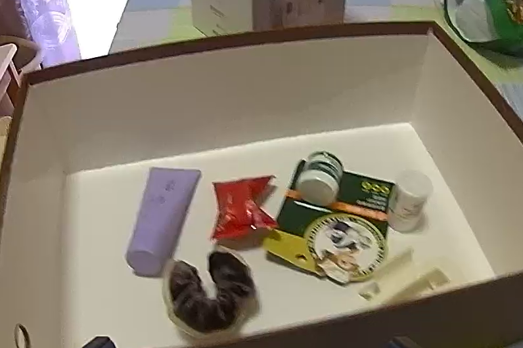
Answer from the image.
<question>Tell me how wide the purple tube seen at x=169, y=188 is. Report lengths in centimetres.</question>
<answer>Approximately 3.6 centimetres.</answer>
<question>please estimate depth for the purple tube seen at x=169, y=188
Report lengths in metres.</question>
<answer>Approximately 0.394 metres.</answer>
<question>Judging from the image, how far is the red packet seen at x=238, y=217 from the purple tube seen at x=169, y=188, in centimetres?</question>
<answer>Approximately 6.9 centimetres.</answer>
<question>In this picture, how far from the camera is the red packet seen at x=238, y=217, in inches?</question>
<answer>Approximately 14.3 inches.</answer>
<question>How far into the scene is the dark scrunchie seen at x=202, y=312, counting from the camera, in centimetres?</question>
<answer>Approximately 30.3 centimetres.</answer>
